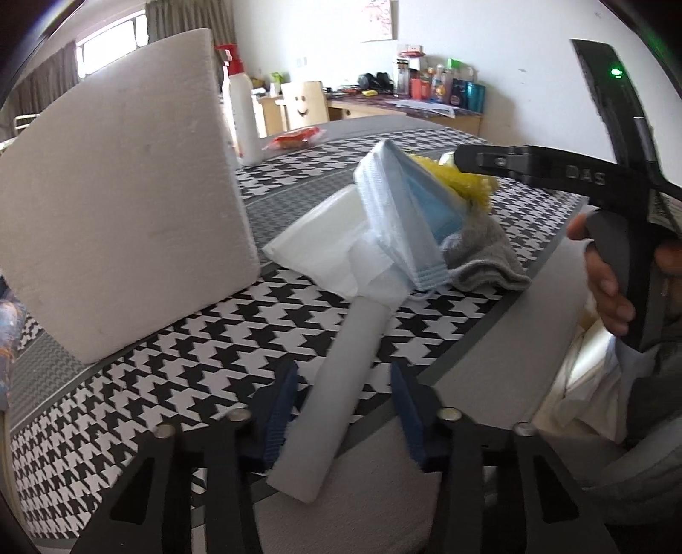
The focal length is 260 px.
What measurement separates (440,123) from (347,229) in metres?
0.833

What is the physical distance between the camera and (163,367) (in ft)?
0.429

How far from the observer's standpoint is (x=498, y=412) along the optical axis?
0.107 m

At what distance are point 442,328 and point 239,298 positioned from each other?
0.129 m

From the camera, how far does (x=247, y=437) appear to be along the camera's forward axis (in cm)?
7.0

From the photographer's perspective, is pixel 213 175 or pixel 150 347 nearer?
pixel 213 175

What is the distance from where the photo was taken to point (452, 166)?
16.3 centimetres

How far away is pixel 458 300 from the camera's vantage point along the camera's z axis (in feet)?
0.515

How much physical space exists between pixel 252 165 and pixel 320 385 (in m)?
0.342

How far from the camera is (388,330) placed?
0.476ft

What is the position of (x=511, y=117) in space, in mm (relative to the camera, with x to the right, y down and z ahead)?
(748, -796, 782)

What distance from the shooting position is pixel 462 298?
157 mm

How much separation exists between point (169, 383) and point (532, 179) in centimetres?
22.6

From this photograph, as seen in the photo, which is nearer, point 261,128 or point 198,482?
point 198,482

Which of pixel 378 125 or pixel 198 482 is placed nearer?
pixel 198 482

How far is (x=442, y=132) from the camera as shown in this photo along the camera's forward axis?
0.467 meters

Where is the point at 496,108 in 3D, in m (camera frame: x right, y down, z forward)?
(0.698, -0.857, 0.806)

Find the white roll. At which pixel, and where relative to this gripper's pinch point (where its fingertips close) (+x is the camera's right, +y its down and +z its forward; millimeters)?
[336, 383], offset (-3, 5, -13)

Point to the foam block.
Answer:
(124,205)
